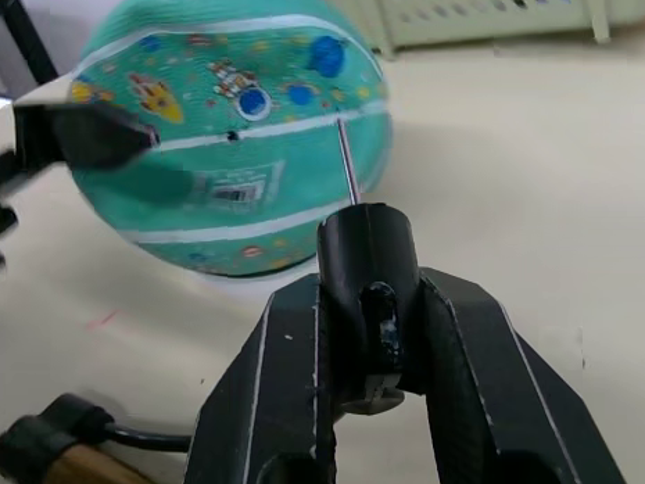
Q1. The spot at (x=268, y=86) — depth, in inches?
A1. Approx. 10.4 inches.

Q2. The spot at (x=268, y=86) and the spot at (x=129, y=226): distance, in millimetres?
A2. Approx. 98 millimetres.

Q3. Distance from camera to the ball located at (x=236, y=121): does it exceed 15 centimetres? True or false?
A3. True.

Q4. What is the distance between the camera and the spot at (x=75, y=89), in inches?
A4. Approx. 10.8 inches.

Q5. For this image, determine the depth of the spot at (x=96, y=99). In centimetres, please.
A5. Approx. 26.9 centimetres.

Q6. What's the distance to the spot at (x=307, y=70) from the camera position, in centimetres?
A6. Approx. 25.6 centimetres.

